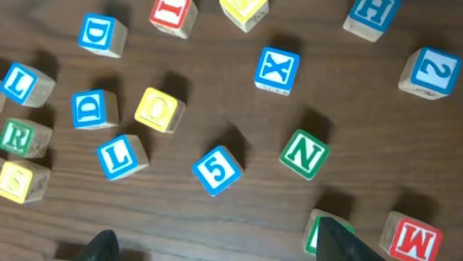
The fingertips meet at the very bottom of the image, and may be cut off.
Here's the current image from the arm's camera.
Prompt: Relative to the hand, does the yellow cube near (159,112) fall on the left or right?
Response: left

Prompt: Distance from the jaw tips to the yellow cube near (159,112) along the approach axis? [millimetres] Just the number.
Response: 221

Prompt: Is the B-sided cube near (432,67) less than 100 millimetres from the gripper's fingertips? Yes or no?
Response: No.

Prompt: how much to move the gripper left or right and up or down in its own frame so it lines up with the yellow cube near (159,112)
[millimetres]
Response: 41 left and 61 down

